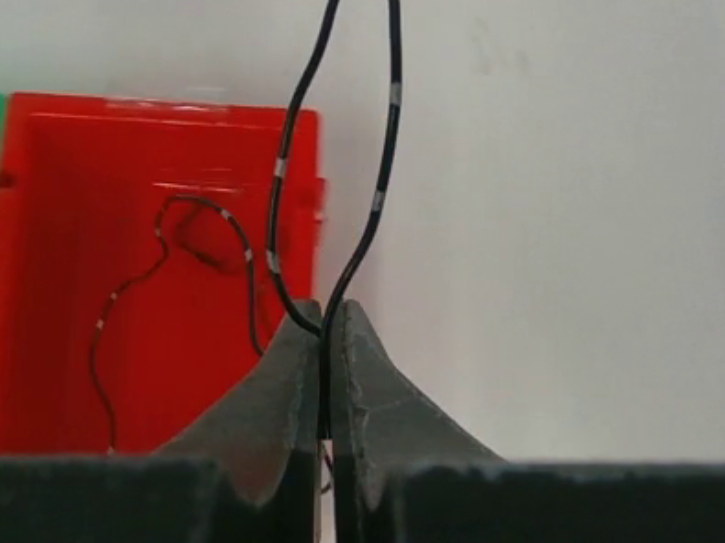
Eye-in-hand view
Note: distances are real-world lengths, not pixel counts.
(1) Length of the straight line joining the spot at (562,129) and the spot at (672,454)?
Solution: 15.9 centimetres
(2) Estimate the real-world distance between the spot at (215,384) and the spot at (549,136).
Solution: 19.8 centimetres
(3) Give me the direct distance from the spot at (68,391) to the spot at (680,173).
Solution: 30.5 centimetres
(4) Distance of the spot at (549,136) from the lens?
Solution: 38.7 centimetres
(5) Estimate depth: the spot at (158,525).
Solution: 3.3 centimetres
